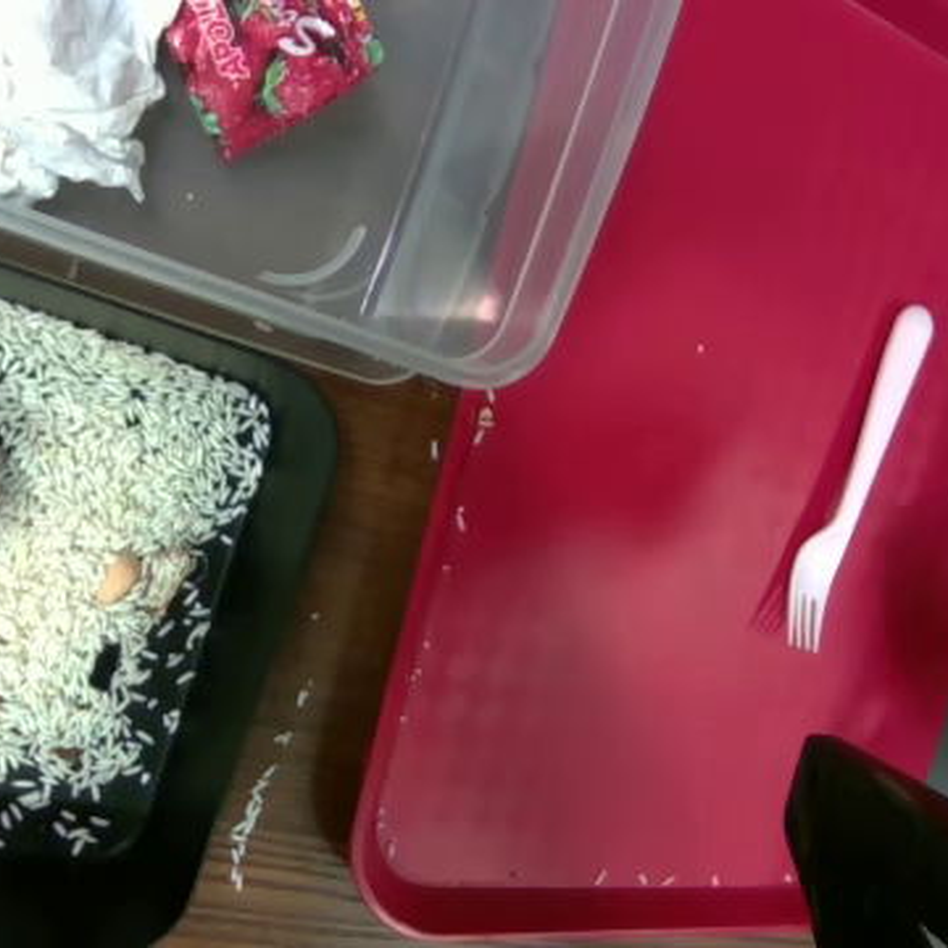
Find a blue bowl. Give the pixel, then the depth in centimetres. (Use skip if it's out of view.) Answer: skip
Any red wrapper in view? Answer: yes
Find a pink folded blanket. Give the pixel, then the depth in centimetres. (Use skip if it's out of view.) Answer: skip
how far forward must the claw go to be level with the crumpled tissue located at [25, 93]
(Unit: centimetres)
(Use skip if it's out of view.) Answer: 16.4 centimeters
